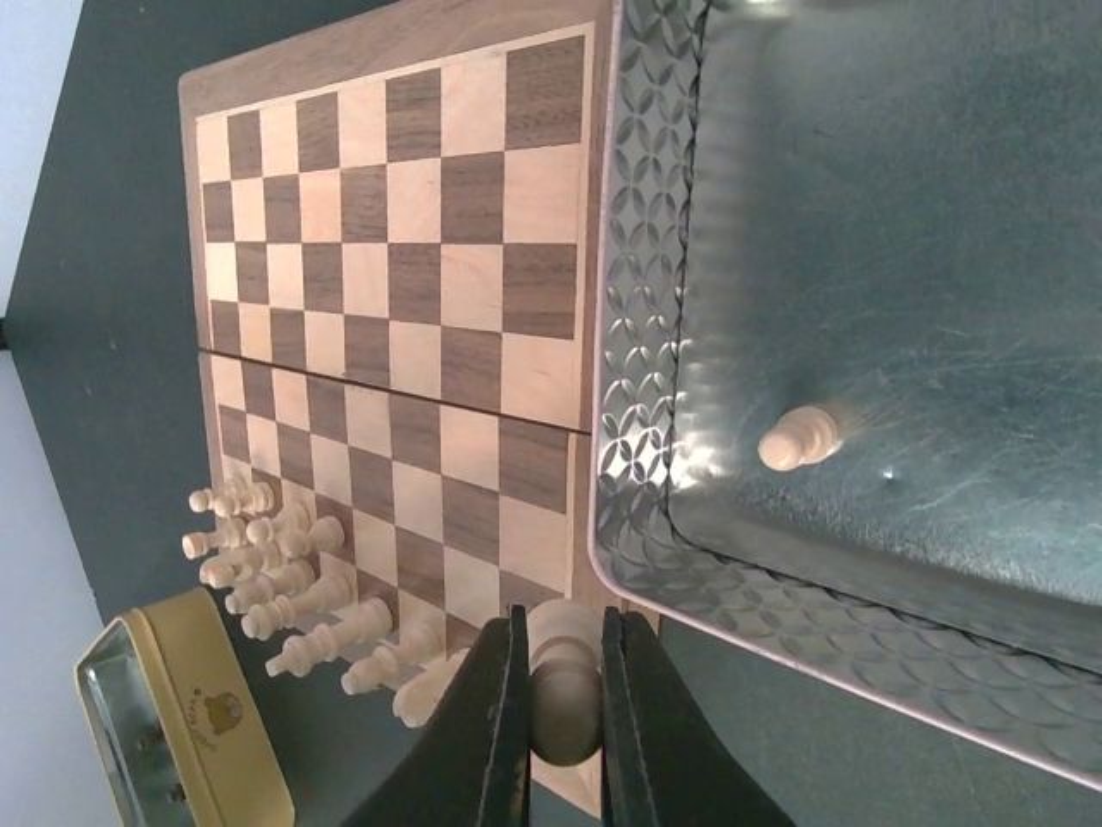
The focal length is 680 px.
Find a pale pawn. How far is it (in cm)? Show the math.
Location: (369, 624)
Edges: (267, 671), (388, 610)
Apparent size = √((388 − 267)² + (671 − 610)²) = 136 px
True size ≈ 5.5 cm
Distance from the camera = focal length × true size / apparent size = 680 × 5.5 / 136 = 27.5 cm
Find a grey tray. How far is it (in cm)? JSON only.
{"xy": [686, 409], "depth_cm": 21.2}
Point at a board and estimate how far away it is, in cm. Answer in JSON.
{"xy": [396, 240], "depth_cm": 25.6}
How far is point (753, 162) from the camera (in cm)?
18.7
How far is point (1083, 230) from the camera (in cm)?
14.5
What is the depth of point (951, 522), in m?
0.170
